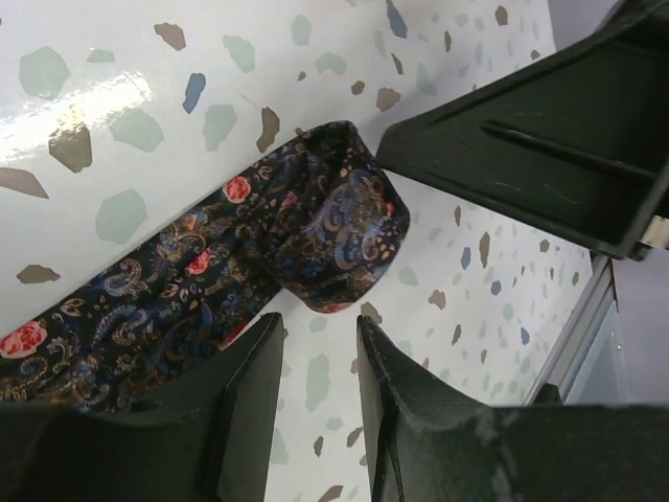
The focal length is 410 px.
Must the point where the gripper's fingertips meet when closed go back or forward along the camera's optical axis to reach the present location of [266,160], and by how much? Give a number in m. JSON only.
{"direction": "forward", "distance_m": 0.025}

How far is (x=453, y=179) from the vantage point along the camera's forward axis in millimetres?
135

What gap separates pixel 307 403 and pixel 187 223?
106mm

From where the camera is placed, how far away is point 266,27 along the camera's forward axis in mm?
171

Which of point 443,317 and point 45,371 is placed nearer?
point 45,371

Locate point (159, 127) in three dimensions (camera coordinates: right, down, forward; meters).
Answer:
(-0.066, -0.046, 0.146)

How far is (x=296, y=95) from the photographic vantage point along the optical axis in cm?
18.4

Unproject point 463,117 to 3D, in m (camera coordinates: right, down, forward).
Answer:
(0.039, -0.044, 0.130)

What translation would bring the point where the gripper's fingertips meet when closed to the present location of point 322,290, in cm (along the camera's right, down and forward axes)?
(0.1, -1.1, 0.6)

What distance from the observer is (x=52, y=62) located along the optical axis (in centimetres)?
12.4

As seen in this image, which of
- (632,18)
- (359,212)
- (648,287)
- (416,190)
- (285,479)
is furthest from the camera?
(648,287)

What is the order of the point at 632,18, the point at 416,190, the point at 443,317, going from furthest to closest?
the point at 443,317 → the point at 416,190 → the point at 632,18

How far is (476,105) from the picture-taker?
0.421 feet

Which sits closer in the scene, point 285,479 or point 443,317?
point 285,479

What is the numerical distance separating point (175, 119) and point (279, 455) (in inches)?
6.05

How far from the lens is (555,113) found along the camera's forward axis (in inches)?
4.83

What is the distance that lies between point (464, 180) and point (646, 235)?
57 mm

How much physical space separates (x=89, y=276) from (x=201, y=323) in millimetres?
40

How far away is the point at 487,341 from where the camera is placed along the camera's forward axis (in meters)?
0.32

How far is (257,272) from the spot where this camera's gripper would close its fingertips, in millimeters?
37

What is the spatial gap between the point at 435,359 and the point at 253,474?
0.20 metres

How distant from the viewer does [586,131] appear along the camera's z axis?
0.12 metres

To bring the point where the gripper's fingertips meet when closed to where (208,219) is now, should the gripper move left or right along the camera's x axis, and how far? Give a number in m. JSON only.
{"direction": "left", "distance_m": 0.043}

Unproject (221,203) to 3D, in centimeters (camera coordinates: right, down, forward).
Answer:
(-4.7, -2.0, 16.0)

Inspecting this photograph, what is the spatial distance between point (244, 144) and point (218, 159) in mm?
13

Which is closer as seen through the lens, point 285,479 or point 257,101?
point 257,101

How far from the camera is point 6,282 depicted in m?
0.12
